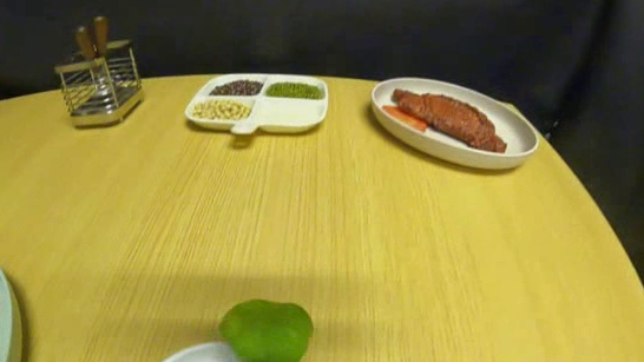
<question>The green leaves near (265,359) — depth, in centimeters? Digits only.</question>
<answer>14.5</answer>
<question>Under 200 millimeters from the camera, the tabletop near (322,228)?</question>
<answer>no</answer>
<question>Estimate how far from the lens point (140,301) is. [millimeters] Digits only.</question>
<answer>220</answer>
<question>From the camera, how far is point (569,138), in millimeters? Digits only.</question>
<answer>722</answer>
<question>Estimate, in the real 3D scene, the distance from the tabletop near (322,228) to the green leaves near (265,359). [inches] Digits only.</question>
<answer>6.1</answer>
